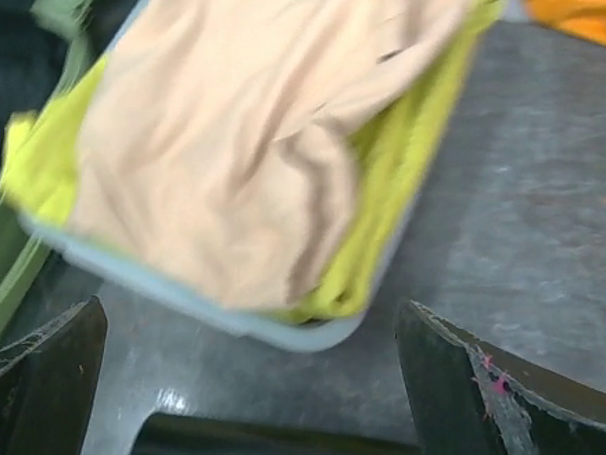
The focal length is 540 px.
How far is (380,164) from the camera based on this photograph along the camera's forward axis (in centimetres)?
34.8

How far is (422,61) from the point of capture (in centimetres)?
34.3

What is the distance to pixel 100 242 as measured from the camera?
331 millimetres

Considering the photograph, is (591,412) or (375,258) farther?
(375,258)

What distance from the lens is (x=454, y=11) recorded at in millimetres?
356

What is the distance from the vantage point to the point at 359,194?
32.9 cm

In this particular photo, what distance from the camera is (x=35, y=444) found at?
3.82 inches

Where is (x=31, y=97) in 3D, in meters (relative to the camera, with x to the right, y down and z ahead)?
(-0.265, -0.127, 0.509)

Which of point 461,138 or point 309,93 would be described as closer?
point 309,93

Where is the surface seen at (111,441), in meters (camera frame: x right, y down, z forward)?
(-0.150, 0.169, 0.409)

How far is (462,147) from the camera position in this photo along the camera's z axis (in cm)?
49.1

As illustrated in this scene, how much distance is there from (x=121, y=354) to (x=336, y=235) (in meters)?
0.235

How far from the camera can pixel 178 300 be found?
34.0cm

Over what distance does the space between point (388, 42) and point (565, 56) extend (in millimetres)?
256

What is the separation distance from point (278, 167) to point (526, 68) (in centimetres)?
32.2

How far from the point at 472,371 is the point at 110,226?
0.274 meters

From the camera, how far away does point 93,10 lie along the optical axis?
1.414 ft

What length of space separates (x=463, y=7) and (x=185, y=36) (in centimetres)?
19.3

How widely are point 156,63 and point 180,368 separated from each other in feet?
0.775

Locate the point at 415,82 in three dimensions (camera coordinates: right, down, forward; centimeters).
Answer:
(6.9, -9.0, 34.5)

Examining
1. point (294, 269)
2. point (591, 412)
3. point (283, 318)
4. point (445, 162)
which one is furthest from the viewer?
point (445, 162)

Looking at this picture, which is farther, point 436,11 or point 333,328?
point 436,11

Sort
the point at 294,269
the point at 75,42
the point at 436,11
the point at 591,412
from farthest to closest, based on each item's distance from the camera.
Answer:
the point at 75,42, the point at 436,11, the point at 294,269, the point at 591,412
